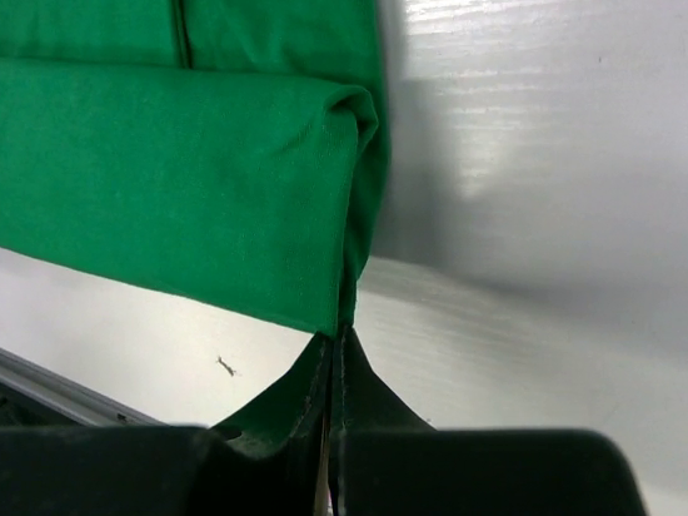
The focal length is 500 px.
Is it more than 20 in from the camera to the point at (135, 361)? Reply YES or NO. NO
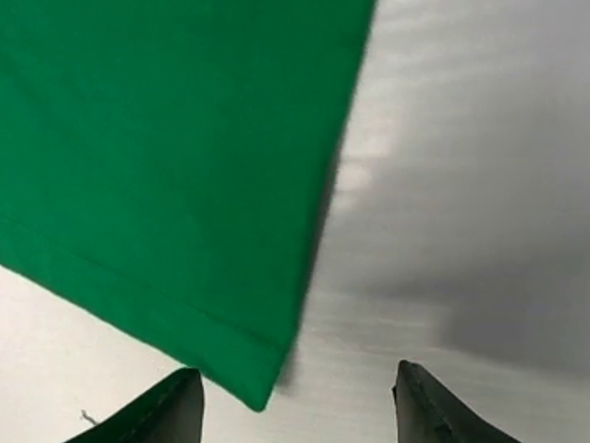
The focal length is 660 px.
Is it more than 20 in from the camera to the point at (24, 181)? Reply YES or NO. NO
